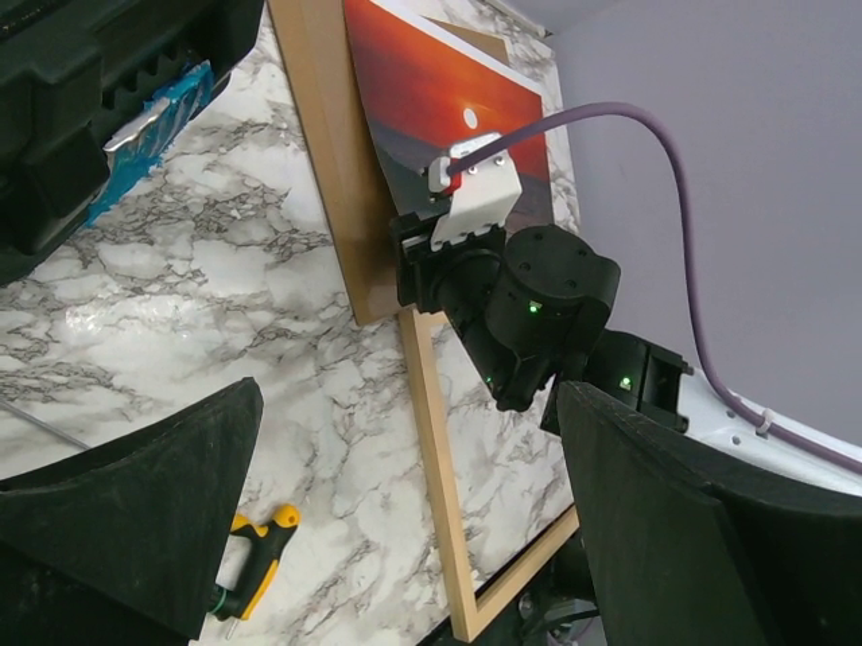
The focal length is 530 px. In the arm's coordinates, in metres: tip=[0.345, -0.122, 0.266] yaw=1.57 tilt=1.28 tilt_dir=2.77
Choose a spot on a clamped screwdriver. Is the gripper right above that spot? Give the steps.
Clamped screwdriver: pixel (237, 602)
Where the gripper would land: (94, 424)
Gap right in the image ~ 0.097 m
Gap up in the image ~ -0.113 m
Image right, in the arm's axes = (cos(yaw), sin(yaw)) = (cos(1.57), sin(1.57)) = (0.001, 1.000)
Image up, in the arm's axes = (-sin(yaw), cos(yaw)) = (-1.000, 0.001)
Move = gap right * image right + gap up * image up = 0.097 * (0.001, 1.000) + (-0.113) * (-1.000, 0.001) = (0.113, 0.097) m
New position = tip + move = (0.345, -0.122) + (0.113, 0.097) = (0.458, -0.025) m
Distance to move = sqrt(0.113**2 + 0.097**2) = 0.149 m
Lined up (within 0.02 m)? 0.149 >= 0.02, so no
